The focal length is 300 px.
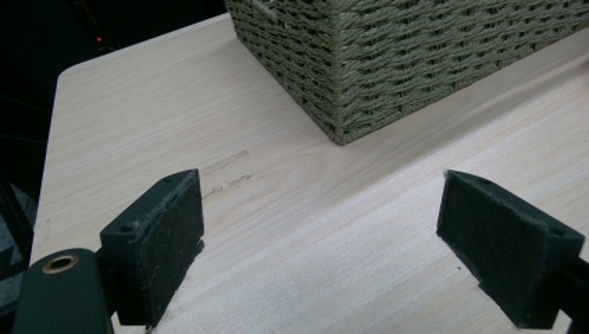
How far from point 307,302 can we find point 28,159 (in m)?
1.263

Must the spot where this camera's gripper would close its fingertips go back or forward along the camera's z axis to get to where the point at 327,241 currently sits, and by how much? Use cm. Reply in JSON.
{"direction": "forward", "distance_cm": 7.5}

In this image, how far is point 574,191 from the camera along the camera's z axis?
0.608 ft

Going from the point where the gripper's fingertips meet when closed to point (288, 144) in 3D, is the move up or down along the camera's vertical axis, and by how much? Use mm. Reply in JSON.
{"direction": "up", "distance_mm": 27}

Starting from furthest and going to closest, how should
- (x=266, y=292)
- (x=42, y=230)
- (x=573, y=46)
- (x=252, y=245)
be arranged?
1. (x=573, y=46)
2. (x=42, y=230)
3. (x=252, y=245)
4. (x=266, y=292)

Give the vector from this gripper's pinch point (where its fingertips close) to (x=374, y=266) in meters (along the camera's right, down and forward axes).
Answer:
(0.036, 0.050, 0.060)

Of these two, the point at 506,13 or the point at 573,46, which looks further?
the point at 573,46

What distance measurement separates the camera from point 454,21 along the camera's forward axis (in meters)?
0.215

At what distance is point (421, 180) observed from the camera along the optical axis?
207mm

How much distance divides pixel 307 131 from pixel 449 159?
4.38 inches

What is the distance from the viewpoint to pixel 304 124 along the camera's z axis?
0.265 meters

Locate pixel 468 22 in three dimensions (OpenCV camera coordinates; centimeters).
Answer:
(12.9, -10.7, 22.1)

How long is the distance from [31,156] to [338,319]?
127.6cm

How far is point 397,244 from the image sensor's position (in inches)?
7.09

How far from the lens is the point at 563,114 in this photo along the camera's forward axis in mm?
227

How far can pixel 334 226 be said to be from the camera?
19.5 cm

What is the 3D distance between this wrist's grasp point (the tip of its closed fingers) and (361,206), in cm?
9.6

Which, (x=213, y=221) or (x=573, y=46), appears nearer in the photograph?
(x=213, y=221)

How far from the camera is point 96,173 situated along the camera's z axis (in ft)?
0.868

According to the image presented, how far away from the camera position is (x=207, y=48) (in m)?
0.396

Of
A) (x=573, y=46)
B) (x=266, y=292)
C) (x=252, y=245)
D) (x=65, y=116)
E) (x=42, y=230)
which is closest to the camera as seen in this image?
(x=266, y=292)

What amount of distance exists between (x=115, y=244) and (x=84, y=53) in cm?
136.9

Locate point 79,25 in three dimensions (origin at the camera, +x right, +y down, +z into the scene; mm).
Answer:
(-772, -508, 1073)

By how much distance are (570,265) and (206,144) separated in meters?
0.249

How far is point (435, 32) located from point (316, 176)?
0.436ft

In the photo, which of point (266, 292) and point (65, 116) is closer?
point (266, 292)

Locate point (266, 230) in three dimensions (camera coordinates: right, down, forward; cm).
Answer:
(-1.9, 4.2, 20.0)
